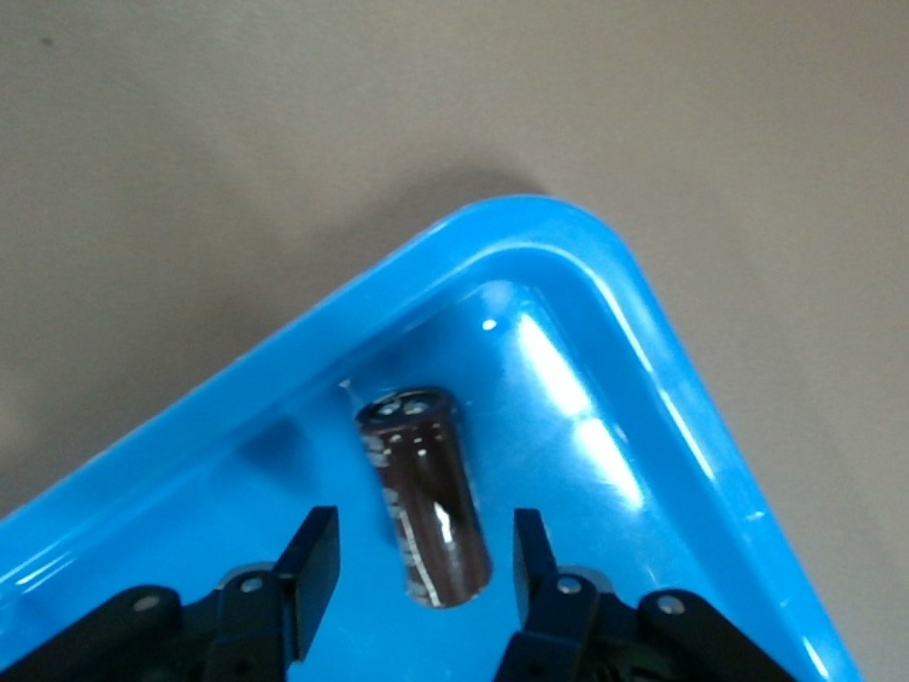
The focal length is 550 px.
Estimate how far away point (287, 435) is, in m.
0.173
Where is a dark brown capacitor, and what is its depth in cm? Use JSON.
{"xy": [428, 498], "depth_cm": 15.2}
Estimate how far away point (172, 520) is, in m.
0.176
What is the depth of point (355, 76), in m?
0.153
